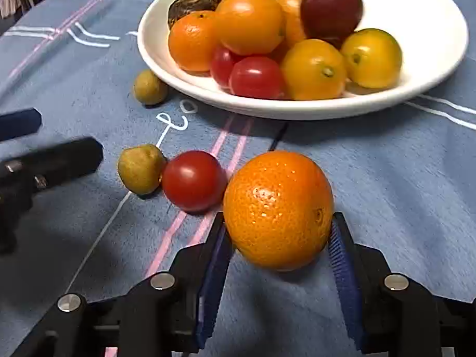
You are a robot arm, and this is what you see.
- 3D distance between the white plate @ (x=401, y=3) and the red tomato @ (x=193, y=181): 24 centimeters
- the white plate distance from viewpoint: 26 centimeters
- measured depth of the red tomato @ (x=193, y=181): 14 centimeters
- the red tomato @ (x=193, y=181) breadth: 3 centimeters
